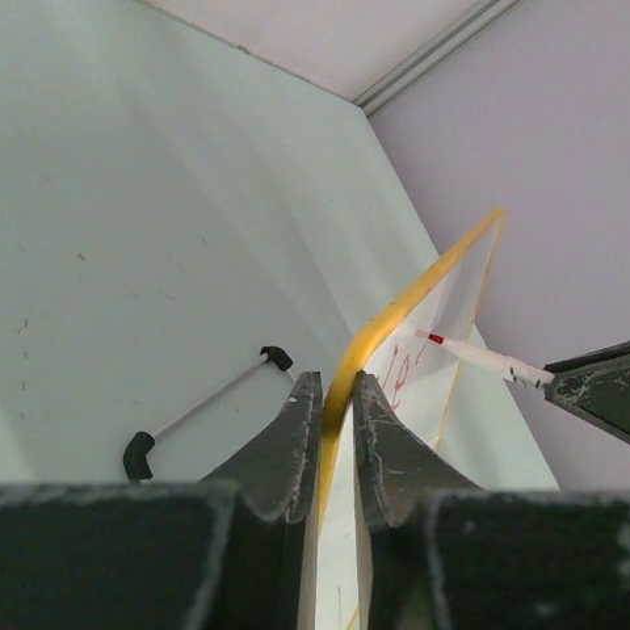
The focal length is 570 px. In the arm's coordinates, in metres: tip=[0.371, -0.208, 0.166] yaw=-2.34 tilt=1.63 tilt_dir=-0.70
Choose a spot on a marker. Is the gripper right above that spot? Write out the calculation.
Marker: pixel (530, 377)
Going straight down, the gripper lands at: (32, 557)
Error right in the picture ≈ 0.111 m
Error up in the picture ≈ 0.064 m
Picture right, in the arm's axes = (cos(yaw), sin(yaw)) = (cos(-2.34), sin(-2.34)) = (-0.696, -0.718)
Picture up, in the arm's axes = (-sin(yaw), cos(yaw)) = (0.718, -0.696)
Move = error right × picture right + error up × picture up = 0.111 × (-0.696, -0.718) + 0.064 × (0.718, -0.696) = (-0.031, -0.124) m
Target = tip + move = (0.371, -0.208) + (-0.031, -0.124) = (0.340, -0.332) m
Distance to move = √((-0.031)² + (-0.124)²) = 0.128 m
Lined up (within 0.02 m)? 0.128 ≥ 0.02, so no
